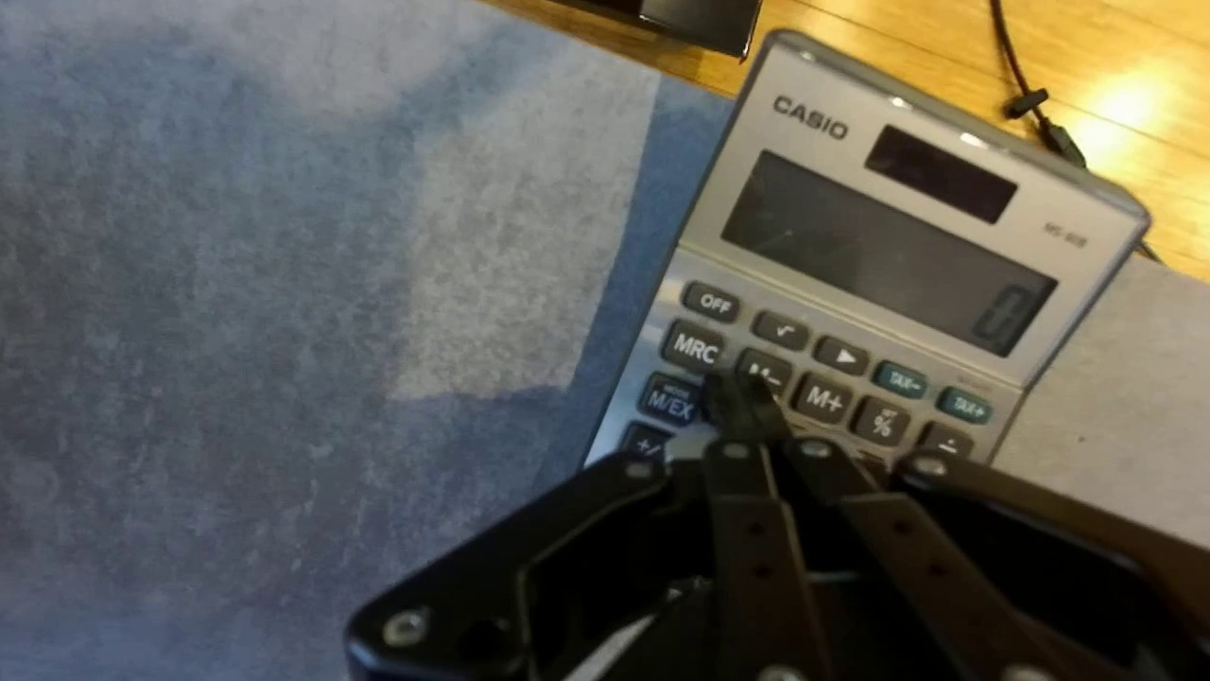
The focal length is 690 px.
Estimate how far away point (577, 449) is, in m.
0.190
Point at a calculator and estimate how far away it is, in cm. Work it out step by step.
Location: (901, 252)
Edges: (676, 241), (1019, 406)
Apparent span = √((1019 − 676)² + (406 − 241)²) = 381 px
Real span ≈ 10.2 cm
Depth = focal length × real span ÷ apparent span = 690 × 10.2 ÷ 381 = 18.5 cm
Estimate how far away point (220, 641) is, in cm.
18.8
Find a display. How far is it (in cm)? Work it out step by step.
Location: (808, 223)
Edges: (741, 193), (1029, 322)
Apparent span = √((1029 − 741)² + (322 − 193)²) = 316 px
Real span ≈ 8.2 cm
Depth = focal length × real span ÷ apparent span = 690 × 8.2 ÷ 316 = 17.9 cm
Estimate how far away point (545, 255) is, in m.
0.180
